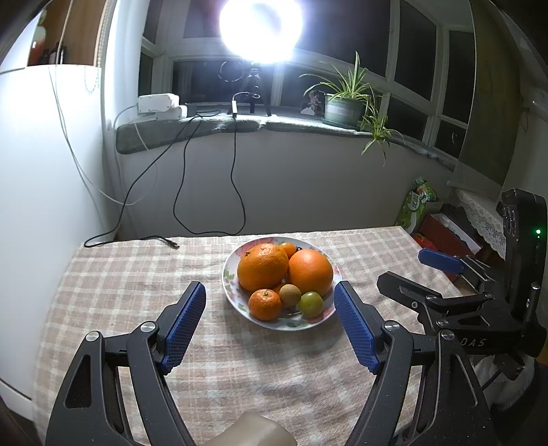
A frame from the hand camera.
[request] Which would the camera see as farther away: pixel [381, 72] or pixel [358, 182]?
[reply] Pixel [381, 72]
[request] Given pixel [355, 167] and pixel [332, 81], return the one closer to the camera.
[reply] Pixel [355, 167]
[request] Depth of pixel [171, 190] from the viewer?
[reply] 57.8 cm
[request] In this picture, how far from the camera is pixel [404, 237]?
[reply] 46.7 cm
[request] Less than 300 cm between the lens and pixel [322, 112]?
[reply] Yep
